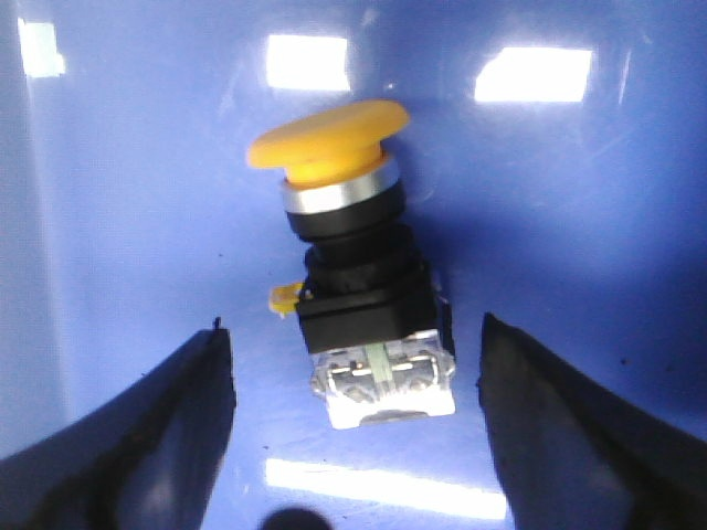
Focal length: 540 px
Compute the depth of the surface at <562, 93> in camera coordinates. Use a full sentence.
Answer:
The depth of the surface at <562, 93> is 5.0 in.
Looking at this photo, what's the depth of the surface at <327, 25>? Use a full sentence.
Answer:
As far as I can tell, the surface at <327, 25> is 5.2 in from the camera.
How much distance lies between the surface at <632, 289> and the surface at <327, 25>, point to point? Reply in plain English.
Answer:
Straight-line distance, the surface at <632, 289> to the surface at <327, 25>: 4.0 in.
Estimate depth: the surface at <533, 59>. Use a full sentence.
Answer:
The surface at <533, 59> appears at a camera distance of 5.0 in.
